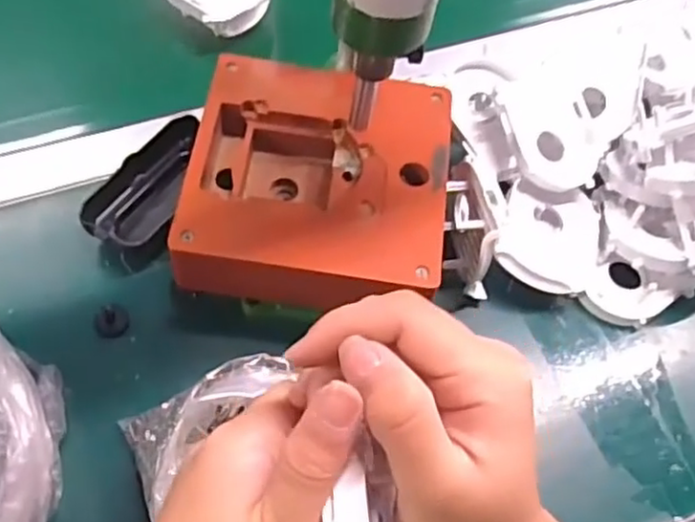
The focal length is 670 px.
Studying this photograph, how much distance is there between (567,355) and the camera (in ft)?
1.43

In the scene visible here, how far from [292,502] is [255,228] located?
0.694 ft

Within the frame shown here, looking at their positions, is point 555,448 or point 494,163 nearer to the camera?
point 555,448

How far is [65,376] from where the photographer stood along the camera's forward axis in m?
0.39

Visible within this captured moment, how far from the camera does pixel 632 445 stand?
405 mm

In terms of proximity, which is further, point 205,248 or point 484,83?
point 484,83

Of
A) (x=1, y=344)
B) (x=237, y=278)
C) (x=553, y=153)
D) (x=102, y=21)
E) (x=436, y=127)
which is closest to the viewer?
(x=1, y=344)

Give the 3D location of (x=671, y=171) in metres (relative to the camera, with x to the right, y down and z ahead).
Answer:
(0.200, -0.052, 0.444)

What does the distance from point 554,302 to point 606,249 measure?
0.154ft

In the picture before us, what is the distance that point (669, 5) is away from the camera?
1.995 ft

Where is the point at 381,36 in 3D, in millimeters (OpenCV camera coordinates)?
(14, -97, 317)

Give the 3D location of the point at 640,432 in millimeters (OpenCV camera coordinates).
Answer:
(179, 107, 411)

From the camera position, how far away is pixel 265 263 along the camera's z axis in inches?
14.73

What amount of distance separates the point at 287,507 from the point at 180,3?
44.2 centimetres

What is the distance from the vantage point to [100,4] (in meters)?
1.85

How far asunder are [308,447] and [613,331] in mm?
316

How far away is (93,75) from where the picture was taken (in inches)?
73.39

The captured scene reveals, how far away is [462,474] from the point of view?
190 millimetres

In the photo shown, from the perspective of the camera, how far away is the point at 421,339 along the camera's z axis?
20.3 centimetres

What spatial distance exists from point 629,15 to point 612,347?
0.962 ft

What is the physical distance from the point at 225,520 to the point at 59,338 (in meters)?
0.25

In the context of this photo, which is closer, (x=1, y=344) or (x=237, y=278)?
(x=1, y=344)

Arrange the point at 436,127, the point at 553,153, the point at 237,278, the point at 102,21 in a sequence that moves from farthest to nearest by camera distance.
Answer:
1. the point at 102,21
2. the point at 553,153
3. the point at 436,127
4. the point at 237,278
